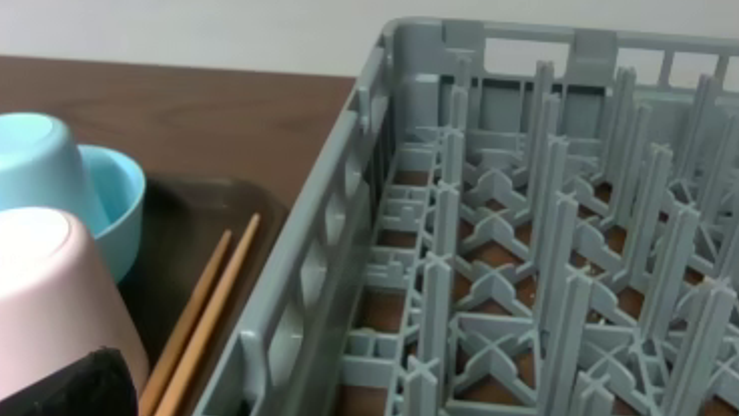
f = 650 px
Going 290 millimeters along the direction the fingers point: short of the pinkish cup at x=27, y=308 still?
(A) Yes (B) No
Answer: (B) No
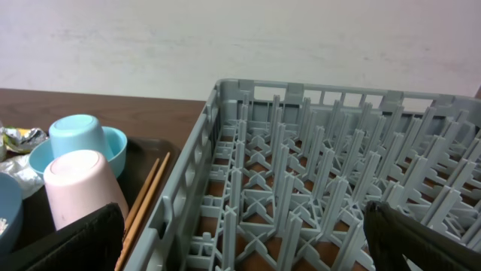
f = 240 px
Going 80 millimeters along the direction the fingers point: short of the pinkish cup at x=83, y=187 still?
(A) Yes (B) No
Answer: (A) Yes
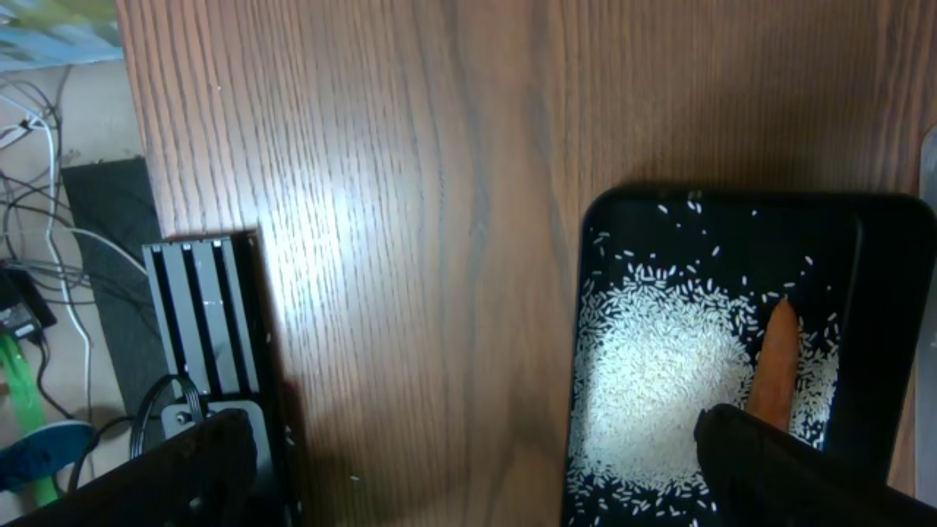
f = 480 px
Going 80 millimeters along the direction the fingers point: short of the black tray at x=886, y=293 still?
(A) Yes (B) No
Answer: (A) Yes
